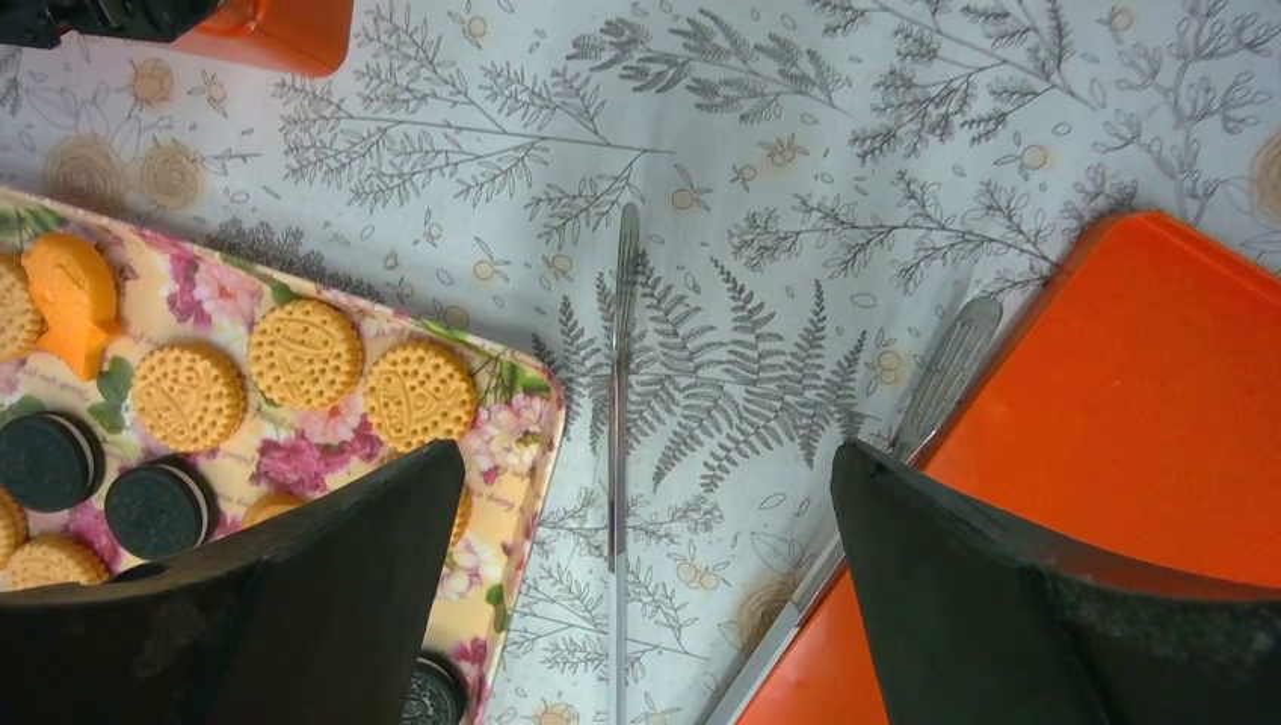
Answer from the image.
If the black cookie seen at <50, 449> were moved slightly rightward in the frame, would it get farther from the round tan cookie seen at <304, 340> in the image?
A) yes B) no
B
If the arm swaps the places of the round tan cookie seen at <304, 340> and the black cookie seen at <50, 449>, which way does the black cookie seen at <50, 449> travel in the image, right or left?
A) right B) left
A
Would cropping away the right half of this picture keep the part of the floral tray seen at <198, 295> in view?
A) yes B) no
A
